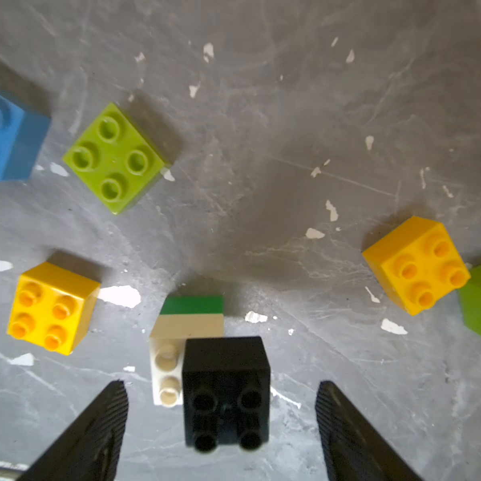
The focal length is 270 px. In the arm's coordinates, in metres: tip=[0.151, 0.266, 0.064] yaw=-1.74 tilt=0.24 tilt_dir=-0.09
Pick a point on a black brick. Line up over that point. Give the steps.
Black brick: pixel (225, 366)
Going straight down, the gripper lands at: (218, 394)
Gap right in the picture ≈ 0.002 m
Gap up in the picture ≈ 0.011 m
Picture right, in the arm's axes = (cos(yaw), sin(yaw)) = (cos(-1.74), sin(-1.74)) = (-0.168, -0.986)
Picture up, in the arm's axes = (-sin(yaw), cos(yaw)) = (0.986, -0.168)
Move = gap right × picture right + gap up × picture up = 0.002 × (-0.168, -0.986) + 0.011 × (0.986, -0.168) = (0.011, -0.004) m
Goal = tip + move = (0.151, 0.266) + (0.011, -0.004) = (0.162, 0.262) m
Distance to move = √(0.011² + (-0.004)²) = 0.012 m
Lined up before moving (within 0.02 m)? 0.012 < 0.02, so yes
